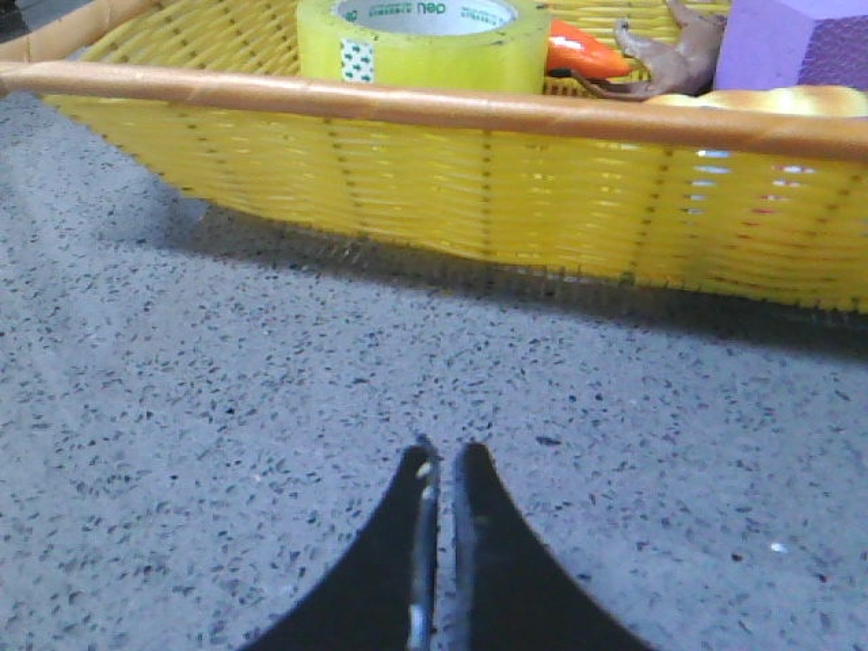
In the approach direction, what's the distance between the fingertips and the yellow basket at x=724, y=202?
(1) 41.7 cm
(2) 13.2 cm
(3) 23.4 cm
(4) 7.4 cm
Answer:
(4) 7.4 cm
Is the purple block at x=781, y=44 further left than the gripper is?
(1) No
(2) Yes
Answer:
(1) No
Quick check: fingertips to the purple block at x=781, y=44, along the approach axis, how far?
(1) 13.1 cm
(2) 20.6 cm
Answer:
(2) 20.6 cm
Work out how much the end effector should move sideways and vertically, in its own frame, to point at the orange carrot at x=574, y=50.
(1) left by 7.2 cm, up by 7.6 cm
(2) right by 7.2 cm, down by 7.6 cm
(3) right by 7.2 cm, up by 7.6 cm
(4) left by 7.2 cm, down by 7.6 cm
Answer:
(3) right by 7.2 cm, up by 7.6 cm
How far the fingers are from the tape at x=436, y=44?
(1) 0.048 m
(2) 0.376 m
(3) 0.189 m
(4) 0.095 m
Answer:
(3) 0.189 m
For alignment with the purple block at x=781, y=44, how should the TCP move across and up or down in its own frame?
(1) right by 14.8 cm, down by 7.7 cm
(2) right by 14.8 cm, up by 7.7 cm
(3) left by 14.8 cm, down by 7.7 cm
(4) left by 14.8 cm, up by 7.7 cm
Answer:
(2) right by 14.8 cm, up by 7.7 cm
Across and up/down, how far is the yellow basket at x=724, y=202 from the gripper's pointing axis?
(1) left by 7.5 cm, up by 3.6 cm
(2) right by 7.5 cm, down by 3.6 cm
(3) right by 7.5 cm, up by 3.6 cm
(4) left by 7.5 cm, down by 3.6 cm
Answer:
(3) right by 7.5 cm, up by 3.6 cm
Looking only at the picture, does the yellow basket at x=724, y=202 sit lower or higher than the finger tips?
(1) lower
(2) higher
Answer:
(2) higher
